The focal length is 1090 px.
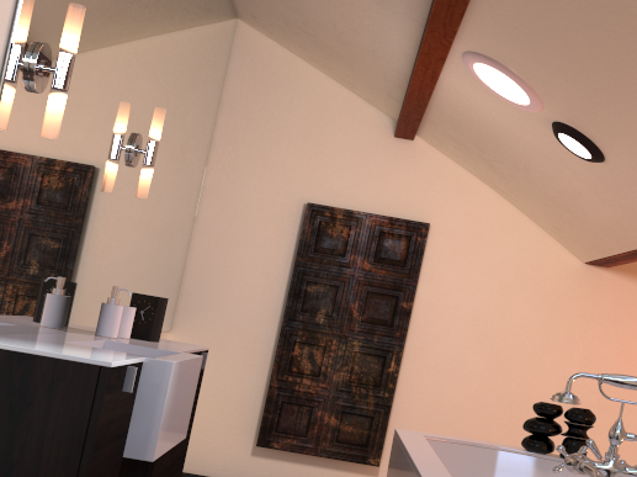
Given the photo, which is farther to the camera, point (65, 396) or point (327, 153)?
point (327, 153)

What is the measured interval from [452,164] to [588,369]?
1.28 metres

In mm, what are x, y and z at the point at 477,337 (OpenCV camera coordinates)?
(828, 513, 5643)

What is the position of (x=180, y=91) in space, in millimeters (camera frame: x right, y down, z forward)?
(-574, -608, 4636)

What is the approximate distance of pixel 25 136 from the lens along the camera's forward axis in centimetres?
272

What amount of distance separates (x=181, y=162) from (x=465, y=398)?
1919 millimetres

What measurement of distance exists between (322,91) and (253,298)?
3.75 feet

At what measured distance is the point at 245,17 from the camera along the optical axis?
18.8 ft

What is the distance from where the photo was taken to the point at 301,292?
563 centimetres

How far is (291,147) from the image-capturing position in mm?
5760

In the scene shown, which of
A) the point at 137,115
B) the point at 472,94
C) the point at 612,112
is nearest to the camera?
the point at 612,112

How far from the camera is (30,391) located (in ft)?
8.06

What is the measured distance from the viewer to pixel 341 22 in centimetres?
465

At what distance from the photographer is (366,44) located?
4.73 metres

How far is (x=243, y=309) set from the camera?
5.68m

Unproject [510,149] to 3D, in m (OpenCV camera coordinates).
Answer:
(0.83, -0.38, 4.74)

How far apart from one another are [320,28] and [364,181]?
102cm

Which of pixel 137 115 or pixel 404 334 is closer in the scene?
pixel 137 115

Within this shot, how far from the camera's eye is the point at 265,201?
226 inches

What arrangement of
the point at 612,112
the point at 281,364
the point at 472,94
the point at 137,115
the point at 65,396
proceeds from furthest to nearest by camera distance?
1. the point at 281,364
2. the point at 472,94
3. the point at 137,115
4. the point at 612,112
5. the point at 65,396

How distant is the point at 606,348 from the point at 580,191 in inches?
55.3

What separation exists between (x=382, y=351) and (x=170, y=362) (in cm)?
284

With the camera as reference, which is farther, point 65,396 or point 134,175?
point 134,175
